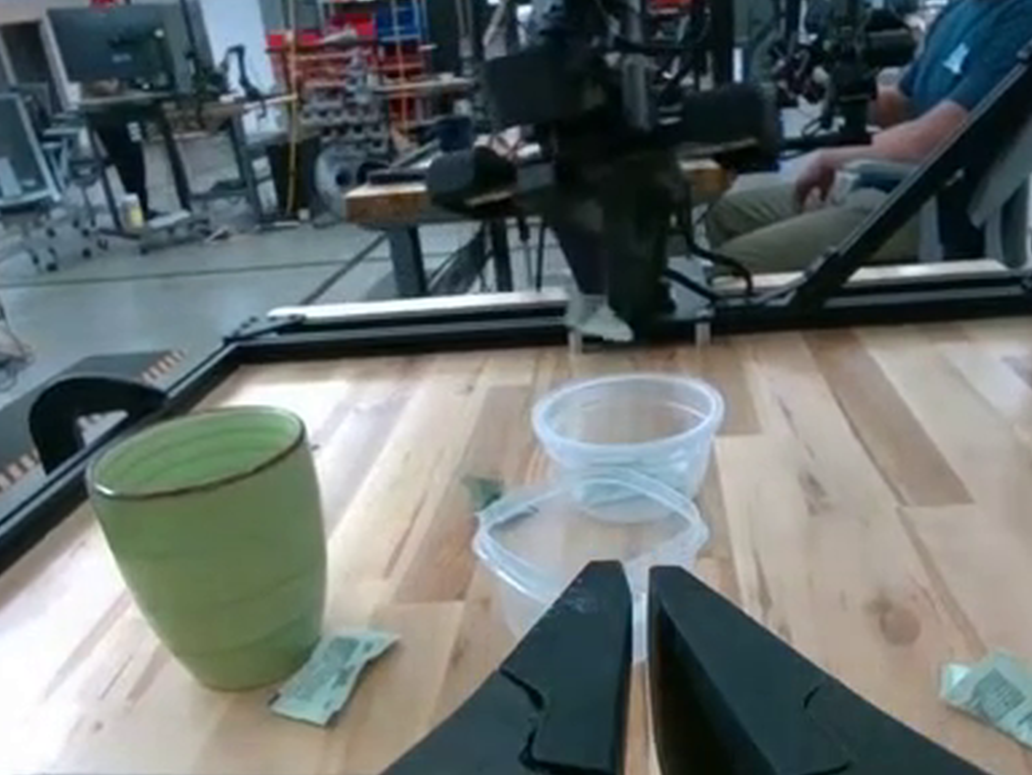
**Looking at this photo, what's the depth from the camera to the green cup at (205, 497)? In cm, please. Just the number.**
33.8

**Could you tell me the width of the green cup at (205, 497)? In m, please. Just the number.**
0.081

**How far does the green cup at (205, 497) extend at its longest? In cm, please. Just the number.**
12.8

